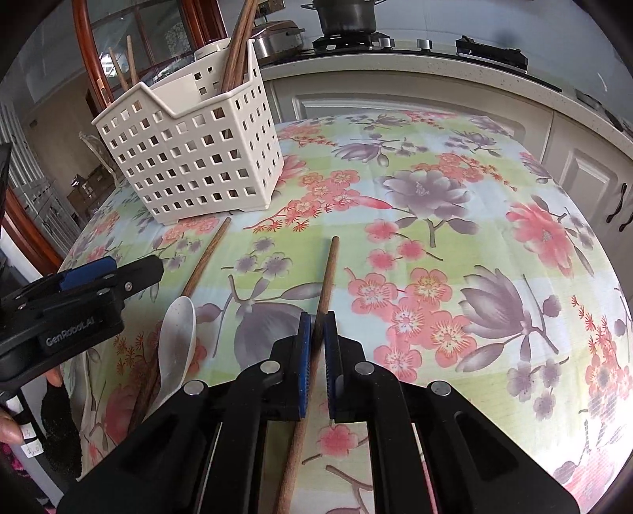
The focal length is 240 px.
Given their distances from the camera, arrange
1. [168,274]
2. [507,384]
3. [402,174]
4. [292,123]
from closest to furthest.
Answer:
[507,384] → [168,274] → [402,174] → [292,123]

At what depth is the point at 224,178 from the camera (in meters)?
0.184

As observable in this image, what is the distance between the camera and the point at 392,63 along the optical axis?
14.53 inches

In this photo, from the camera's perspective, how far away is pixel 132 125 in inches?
5.29

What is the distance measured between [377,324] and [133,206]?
0.393 m

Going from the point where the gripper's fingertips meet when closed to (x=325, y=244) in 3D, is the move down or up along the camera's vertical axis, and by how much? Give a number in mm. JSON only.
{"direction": "up", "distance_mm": 48}

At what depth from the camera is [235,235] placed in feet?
0.643

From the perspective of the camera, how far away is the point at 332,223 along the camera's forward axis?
0.184 meters

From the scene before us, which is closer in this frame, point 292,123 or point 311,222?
point 311,222

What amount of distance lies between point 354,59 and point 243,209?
0.470 m

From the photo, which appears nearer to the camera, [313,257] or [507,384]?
[507,384]

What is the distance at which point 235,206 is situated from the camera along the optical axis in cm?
20.6

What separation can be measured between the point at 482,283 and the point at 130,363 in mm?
253

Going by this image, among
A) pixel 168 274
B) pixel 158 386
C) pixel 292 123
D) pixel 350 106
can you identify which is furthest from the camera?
pixel 350 106

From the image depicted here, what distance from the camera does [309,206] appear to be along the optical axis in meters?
0.202

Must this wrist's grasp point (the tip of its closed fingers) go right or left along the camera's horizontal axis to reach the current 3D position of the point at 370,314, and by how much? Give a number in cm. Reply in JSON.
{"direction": "right", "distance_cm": 2.8}

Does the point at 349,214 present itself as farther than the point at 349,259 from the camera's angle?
Yes

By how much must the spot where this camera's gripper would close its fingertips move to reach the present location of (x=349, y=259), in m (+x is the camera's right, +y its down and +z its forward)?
(0.019, -0.038, 0.030)

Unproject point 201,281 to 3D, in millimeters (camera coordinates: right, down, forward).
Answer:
(-88, 15, 171)

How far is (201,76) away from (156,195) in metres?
0.129

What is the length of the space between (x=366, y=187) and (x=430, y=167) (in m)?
0.075

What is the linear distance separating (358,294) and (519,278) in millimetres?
114

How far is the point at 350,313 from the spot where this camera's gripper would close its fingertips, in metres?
0.020

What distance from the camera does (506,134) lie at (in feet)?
0.857

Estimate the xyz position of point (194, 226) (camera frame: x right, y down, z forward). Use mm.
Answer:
(-122, -34, 218)

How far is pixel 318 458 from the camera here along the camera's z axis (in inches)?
3.47

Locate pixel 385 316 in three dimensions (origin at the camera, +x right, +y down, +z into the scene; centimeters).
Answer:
(3.7, 3.0, 13.0)
